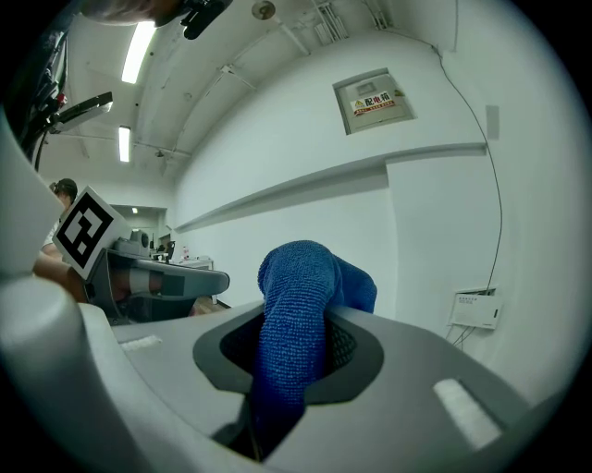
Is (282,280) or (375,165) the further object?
(375,165)

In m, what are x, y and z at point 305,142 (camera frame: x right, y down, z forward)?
(0.076, -0.705, 0.966)

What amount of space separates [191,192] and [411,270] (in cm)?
353.2

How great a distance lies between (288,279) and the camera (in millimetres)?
84

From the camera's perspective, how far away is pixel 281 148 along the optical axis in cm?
110.4

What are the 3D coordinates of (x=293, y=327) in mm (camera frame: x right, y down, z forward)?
(-1, 50, 67)

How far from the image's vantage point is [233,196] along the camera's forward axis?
149.5 cm

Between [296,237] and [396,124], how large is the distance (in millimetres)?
1103

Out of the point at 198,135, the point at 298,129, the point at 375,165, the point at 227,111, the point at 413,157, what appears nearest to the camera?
the point at 413,157

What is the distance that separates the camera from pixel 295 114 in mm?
1021

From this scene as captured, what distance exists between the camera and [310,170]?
944 millimetres

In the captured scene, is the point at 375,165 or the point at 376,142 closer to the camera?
the point at 376,142

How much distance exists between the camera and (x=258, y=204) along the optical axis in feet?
4.92

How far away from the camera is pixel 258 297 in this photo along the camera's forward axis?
1.49 metres

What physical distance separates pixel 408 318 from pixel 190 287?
1.05 metres

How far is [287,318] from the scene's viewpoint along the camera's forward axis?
7.0 centimetres

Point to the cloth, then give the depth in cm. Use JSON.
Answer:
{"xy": [301, 306], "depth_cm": 7.4}

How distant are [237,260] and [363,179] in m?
1.66
